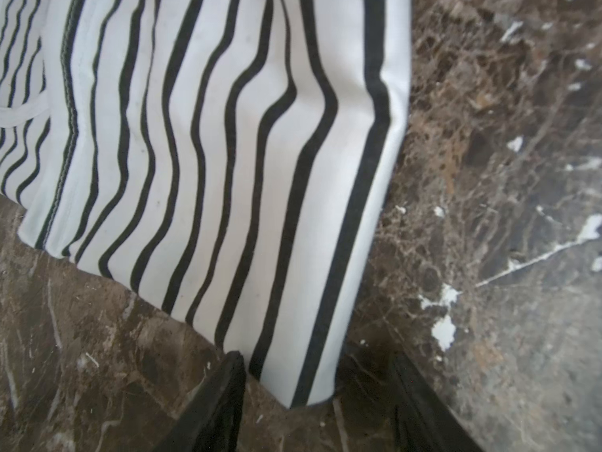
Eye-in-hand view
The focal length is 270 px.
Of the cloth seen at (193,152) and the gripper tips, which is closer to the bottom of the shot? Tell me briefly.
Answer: The gripper tips are nearer the bottom of the shot than the cloth seen at (193,152).
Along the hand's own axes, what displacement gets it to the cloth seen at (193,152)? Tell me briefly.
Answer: Looks like 0.058 m left, 0.055 m up and 0.063 m forward.
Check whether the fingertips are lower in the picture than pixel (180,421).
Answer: No.
